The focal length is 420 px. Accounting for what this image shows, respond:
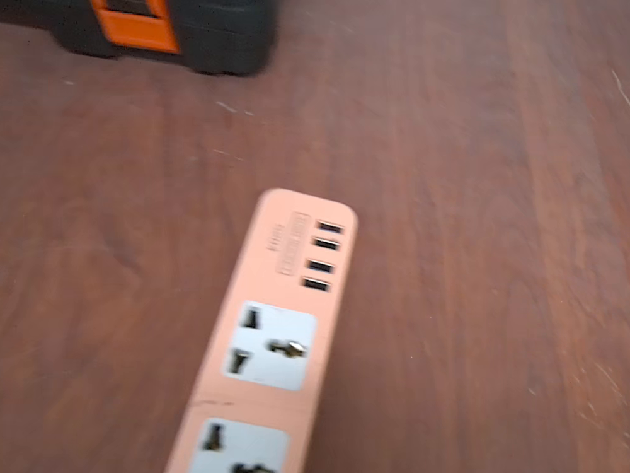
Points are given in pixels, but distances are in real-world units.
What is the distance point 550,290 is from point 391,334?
0.335 ft

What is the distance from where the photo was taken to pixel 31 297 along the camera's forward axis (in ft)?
0.755

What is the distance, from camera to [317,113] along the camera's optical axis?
294 mm

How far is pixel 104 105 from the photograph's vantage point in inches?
11.44

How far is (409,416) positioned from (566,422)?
8.5 cm

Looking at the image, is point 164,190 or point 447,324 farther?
point 164,190

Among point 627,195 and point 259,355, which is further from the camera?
point 627,195

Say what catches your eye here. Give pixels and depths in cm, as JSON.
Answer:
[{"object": "peach power strip", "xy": [259, 373], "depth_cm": 18.1}]

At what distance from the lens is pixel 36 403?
0.671 ft

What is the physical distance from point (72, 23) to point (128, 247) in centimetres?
13.2

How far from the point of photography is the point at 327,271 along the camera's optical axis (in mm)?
207

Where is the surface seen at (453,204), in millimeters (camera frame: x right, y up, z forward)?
(88, 19, 261)

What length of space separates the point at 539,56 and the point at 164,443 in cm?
36.3

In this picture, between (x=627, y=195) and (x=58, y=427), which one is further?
(x=627, y=195)

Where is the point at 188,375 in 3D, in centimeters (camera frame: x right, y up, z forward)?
(-5.8, -6.3, 20.9)

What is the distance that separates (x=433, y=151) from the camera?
0.282 metres

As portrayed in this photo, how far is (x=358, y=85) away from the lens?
30.9cm

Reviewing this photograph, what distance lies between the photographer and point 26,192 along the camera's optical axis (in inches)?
10.25
